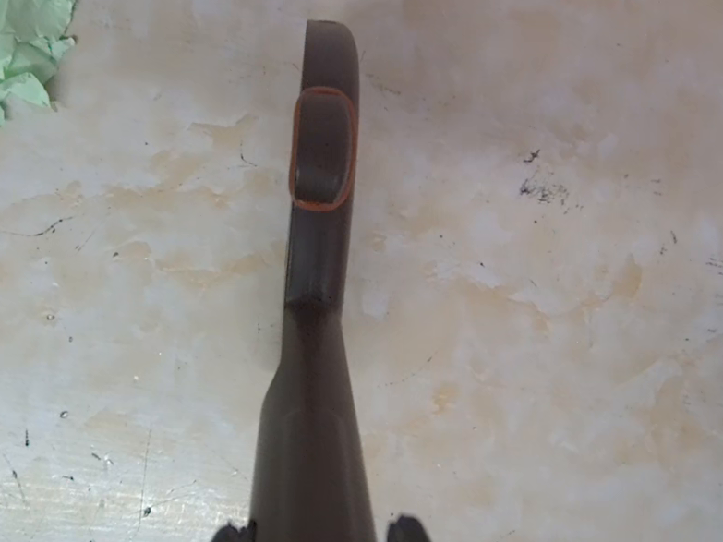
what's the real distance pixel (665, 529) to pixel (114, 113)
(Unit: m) From pixel (665, 529) to pixel (114, 113) it is 0.336 m.
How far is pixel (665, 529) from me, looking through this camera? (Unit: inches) Pixel (665, 529) lies at roughly 13.7 in from the camera.
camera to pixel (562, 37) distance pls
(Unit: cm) From where the picture was taken, pixel (562, 37) is about 31.0 cm away.
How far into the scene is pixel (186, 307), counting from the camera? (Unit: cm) The distance between the lens and pixel (186, 307) is 27.4 cm.
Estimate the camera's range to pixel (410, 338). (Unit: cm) Pixel (410, 338) is at a depth of 30.2 cm.
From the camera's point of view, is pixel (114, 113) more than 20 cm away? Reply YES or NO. YES
